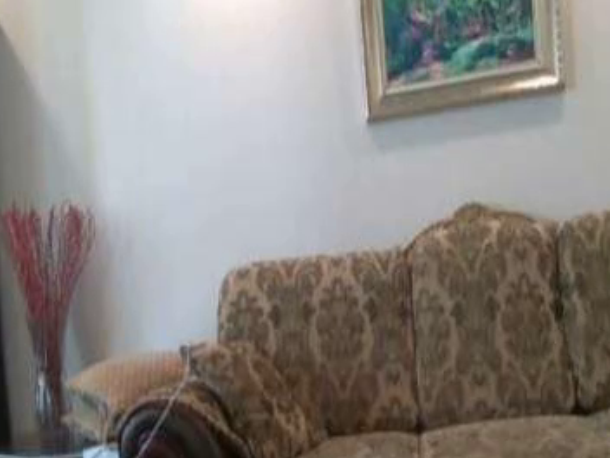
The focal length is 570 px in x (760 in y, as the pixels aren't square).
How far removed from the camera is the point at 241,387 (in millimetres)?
1661

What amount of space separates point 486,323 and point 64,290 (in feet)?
5.790

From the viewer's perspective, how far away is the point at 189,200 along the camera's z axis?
2.504 metres

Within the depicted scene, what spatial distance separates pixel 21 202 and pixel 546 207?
231.8 cm

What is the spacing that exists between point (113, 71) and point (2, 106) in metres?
0.564

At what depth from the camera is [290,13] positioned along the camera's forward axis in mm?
2496

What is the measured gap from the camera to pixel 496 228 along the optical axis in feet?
6.744

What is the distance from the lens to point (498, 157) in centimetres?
231.8

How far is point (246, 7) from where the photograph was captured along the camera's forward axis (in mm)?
2528

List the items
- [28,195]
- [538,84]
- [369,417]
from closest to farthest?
[369,417]
[538,84]
[28,195]

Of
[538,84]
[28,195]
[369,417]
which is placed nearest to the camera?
[369,417]

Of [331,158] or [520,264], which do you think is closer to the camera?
[520,264]

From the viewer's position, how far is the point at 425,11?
2388 millimetres

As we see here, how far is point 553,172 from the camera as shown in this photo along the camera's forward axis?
89.61 inches

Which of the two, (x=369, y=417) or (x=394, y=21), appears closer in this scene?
(x=369, y=417)

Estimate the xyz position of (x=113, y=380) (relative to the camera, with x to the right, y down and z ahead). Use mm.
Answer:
(-666, 398, 1941)

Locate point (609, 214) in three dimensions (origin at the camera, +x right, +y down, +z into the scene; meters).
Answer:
(1.083, -0.037, 1.997)

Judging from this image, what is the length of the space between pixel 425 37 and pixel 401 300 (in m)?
0.870

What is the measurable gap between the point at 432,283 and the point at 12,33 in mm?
2106

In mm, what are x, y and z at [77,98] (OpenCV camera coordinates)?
(-1035, -440, 2636)

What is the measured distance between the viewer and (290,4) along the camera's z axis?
2.498 m

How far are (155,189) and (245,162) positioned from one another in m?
0.419

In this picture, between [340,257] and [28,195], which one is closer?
[340,257]
